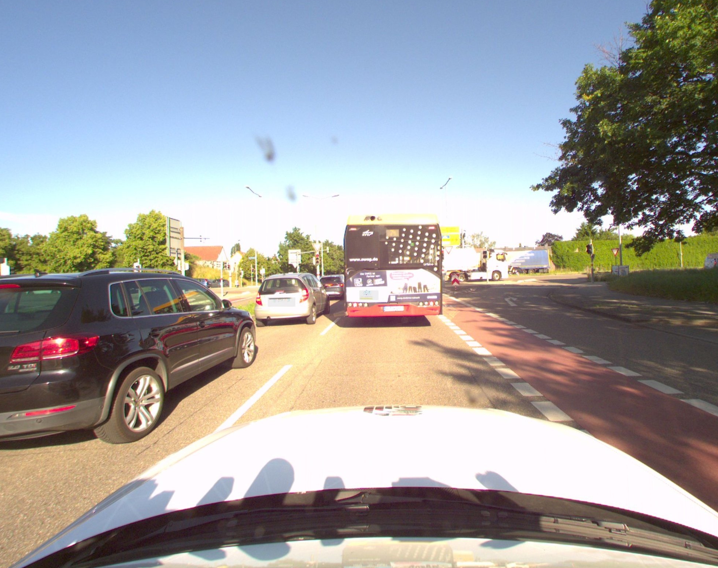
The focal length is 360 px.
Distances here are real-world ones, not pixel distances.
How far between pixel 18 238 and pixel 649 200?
84.4 meters

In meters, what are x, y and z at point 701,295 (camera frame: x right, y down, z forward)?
(12.32, 0.43, 11.82)

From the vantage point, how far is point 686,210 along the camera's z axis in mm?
14172

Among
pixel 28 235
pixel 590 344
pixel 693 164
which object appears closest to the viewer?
pixel 590 344

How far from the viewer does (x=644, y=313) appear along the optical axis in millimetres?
9917

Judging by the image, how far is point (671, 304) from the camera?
11.2 meters

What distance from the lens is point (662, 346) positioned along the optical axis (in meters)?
6.49

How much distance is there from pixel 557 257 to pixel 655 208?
53657 mm

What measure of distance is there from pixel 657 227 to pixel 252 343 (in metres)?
17.7

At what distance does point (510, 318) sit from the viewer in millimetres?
10774

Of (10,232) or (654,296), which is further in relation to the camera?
(10,232)

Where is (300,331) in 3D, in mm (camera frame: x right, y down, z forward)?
(-1510, 1240, 9824)

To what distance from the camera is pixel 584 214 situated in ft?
44.7

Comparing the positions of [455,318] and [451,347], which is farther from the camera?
[455,318]

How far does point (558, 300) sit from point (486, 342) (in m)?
10.2

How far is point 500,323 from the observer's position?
9925 mm

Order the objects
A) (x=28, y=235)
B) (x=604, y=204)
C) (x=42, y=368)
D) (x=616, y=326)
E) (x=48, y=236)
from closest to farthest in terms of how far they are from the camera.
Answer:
1. (x=42, y=368)
2. (x=616, y=326)
3. (x=604, y=204)
4. (x=48, y=236)
5. (x=28, y=235)

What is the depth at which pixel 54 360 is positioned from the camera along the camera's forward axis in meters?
3.09

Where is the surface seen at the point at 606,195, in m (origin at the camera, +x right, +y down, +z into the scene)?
(10.57, -3.71, 14.20)

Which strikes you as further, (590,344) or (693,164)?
(693,164)

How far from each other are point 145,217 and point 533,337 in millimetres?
64996

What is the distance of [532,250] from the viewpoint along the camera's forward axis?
51.9 m

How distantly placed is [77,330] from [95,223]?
73.1 m
